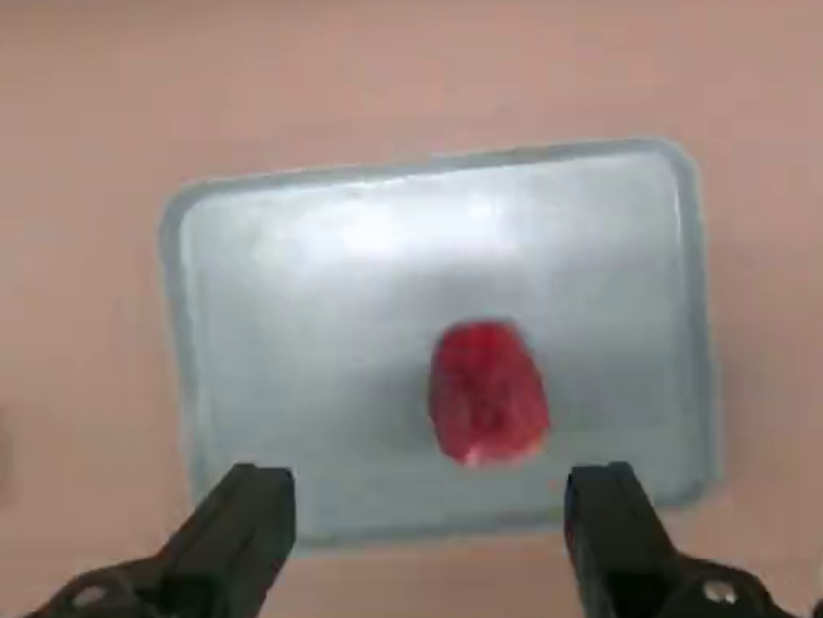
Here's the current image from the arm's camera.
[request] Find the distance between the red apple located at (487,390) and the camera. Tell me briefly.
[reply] The red apple located at (487,390) lies at roughly 36.1 centimetres from the camera.
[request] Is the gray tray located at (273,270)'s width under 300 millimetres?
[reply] Yes.
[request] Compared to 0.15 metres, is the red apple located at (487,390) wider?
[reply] No.
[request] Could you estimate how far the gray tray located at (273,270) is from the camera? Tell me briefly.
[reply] The estimated depth of the gray tray located at (273,270) from the camera is 41.6 centimetres.
